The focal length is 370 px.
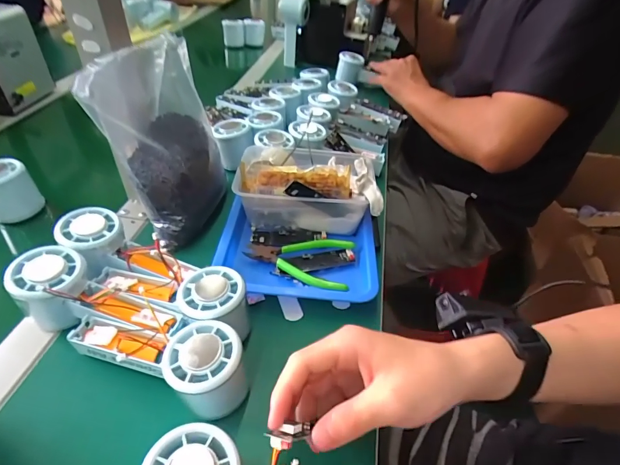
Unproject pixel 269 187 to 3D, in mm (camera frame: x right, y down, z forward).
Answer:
(-47, -52, 423)

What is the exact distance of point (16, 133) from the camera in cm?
65.6

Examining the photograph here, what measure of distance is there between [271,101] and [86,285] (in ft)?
1.377

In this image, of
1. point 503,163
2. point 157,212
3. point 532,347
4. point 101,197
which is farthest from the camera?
point 101,197

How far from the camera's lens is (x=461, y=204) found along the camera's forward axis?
2.368ft

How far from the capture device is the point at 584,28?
497 millimetres

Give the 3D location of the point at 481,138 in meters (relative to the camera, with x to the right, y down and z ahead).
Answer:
(0.250, -0.137, 0.532)

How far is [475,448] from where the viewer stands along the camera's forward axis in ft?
1.127

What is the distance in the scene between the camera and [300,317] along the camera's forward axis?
1.224 ft

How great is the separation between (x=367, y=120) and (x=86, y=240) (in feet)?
1.585

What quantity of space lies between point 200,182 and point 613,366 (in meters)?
0.425

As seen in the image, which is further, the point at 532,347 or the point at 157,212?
the point at 157,212

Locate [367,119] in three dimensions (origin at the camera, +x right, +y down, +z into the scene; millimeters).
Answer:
(104, -202, 653)

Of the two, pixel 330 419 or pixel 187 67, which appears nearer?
pixel 330 419

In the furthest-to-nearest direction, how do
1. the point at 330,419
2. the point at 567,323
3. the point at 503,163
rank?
the point at 503,163 > the point at 567,323 > the point at 330,419

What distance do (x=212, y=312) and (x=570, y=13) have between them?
0.583 metres

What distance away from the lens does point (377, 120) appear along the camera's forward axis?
661 millimetres

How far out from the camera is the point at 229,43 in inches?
40.93

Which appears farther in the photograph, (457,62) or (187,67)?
(457,62)

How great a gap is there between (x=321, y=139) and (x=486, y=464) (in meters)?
0.428

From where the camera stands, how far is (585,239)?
977 millimetres

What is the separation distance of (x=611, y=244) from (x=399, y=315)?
614 mm

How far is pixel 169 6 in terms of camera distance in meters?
1.142
